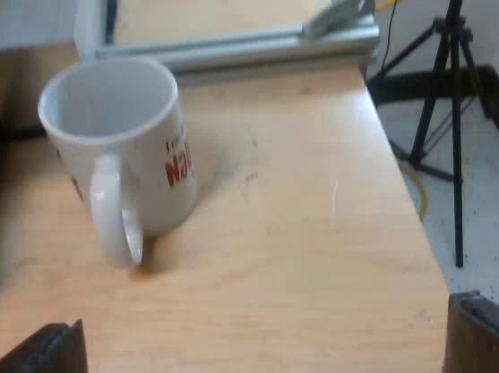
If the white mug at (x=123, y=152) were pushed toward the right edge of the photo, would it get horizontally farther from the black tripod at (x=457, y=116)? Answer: No.
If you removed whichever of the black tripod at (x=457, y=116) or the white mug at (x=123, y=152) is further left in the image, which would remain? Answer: The black tripod.
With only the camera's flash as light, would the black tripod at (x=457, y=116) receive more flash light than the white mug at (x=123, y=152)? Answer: No.
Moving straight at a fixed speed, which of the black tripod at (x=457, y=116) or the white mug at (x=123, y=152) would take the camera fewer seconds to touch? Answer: The white mug.
